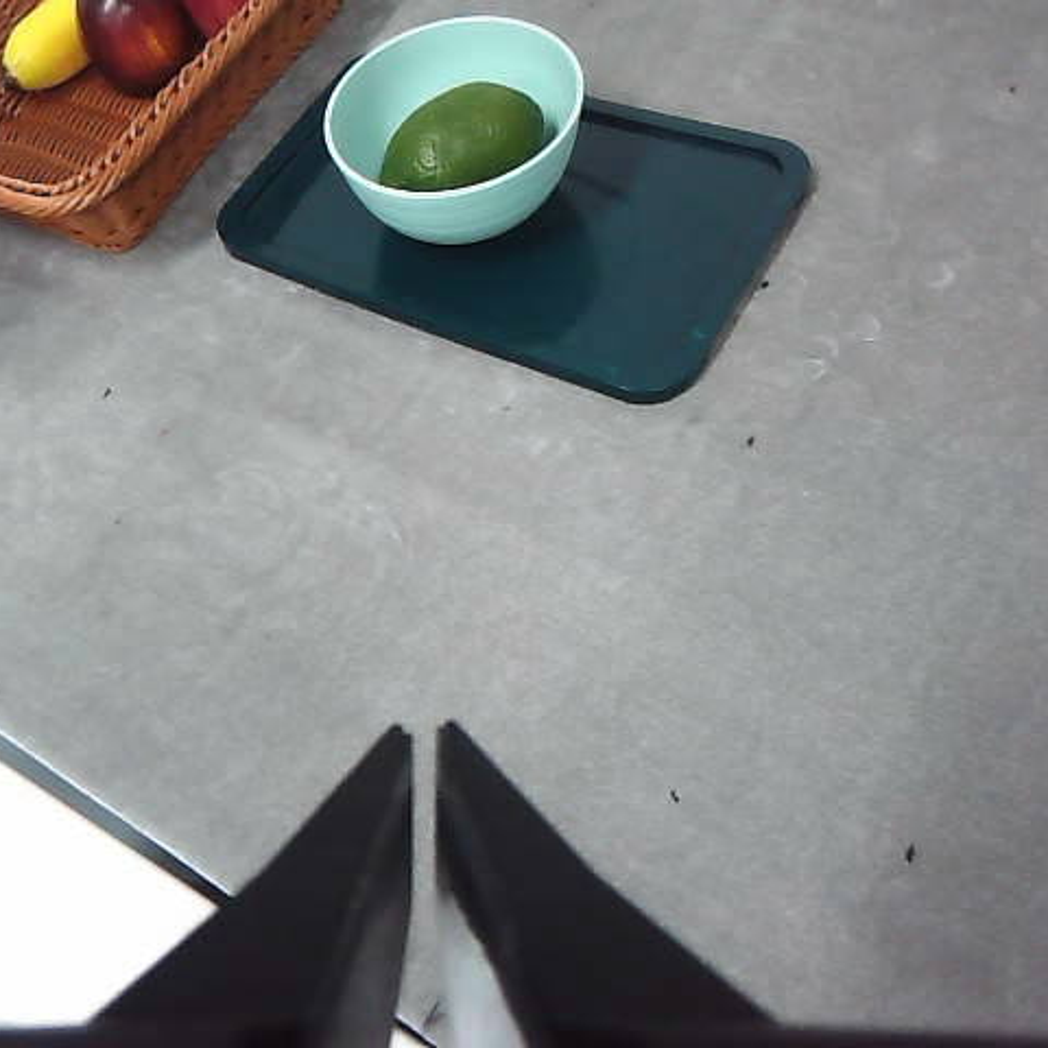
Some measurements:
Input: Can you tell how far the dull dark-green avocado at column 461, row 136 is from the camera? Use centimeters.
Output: ~45 cm
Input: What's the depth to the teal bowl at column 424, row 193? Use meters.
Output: ~0.42 m
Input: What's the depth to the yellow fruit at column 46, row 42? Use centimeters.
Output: ~56 cm
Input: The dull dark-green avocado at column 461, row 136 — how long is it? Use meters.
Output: ~0.08 m
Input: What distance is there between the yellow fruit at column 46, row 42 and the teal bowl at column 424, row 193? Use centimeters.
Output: ~28 cm
